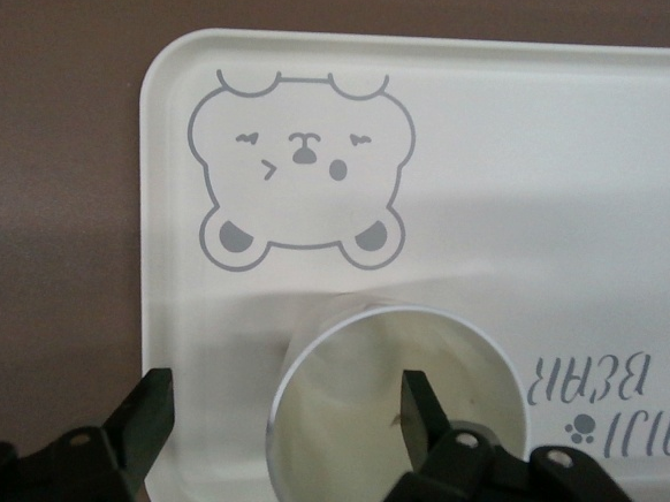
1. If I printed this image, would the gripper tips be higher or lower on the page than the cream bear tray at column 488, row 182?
In the image, the gripper tips appear lower than the cream bear tray at column 488, row 182.
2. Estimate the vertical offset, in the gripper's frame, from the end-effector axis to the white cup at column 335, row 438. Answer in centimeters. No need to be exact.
The gripper's vertical error to the white cup at column 335, row 438, expressed in its own frame, is 3 cm down.
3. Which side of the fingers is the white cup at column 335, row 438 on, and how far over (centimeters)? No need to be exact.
About 2 cm to the right, I think.
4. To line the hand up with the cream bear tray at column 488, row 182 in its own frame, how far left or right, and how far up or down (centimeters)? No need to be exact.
You'd move 9 cm to the right and 8 cm up.
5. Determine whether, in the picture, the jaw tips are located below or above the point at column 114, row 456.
The jaw tips appear above the point at column 114, row 456 in the picture.
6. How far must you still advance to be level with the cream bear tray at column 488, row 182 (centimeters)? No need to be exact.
6 cm or so.
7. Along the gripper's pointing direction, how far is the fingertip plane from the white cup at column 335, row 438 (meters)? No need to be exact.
Estimated 0.02 m.
